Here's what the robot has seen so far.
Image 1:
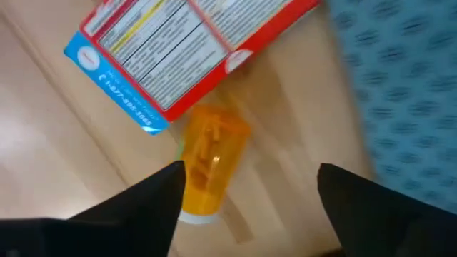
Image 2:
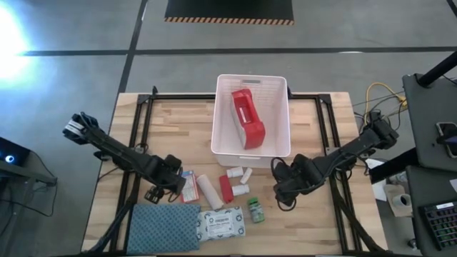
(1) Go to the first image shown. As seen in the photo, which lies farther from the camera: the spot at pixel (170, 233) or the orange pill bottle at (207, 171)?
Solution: the orange pill bottle at (207, 171)
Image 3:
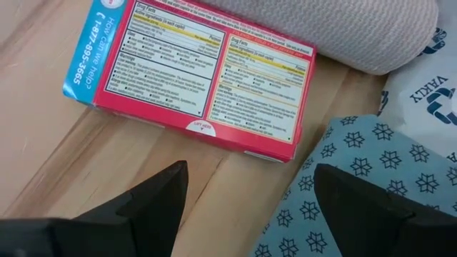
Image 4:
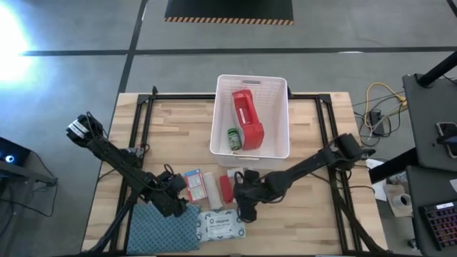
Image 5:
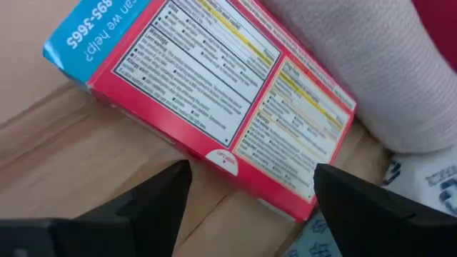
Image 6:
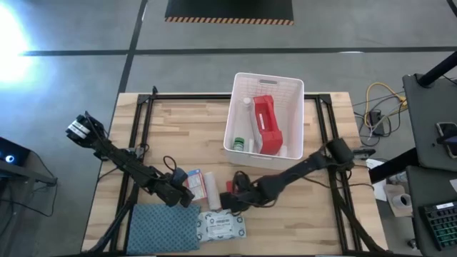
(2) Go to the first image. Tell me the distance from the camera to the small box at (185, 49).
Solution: 0.131 meters
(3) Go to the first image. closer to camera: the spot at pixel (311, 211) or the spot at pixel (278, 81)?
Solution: the spot at pixel (278, 81)
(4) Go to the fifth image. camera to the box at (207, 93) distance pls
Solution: 0.097 meters
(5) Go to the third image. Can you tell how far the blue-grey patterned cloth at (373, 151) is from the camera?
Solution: 0.124 meters
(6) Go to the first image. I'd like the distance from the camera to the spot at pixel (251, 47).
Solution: 0.131 meters
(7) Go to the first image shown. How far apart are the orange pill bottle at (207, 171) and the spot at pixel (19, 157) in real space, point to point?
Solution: 0.157 meters
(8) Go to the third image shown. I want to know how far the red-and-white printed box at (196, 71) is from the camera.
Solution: 0.133 meters
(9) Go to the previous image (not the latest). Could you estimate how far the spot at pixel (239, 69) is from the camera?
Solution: 0.103 meters
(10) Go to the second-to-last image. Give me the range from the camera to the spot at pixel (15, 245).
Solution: 0.036 meters
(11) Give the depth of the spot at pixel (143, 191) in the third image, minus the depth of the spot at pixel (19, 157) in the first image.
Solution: -0.108 meters
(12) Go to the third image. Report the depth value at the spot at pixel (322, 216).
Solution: 0.121 meters
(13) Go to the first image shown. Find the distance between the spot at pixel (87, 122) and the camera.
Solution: 0.172 meters
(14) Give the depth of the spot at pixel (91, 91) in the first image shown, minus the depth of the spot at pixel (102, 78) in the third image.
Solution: 0.042 meters
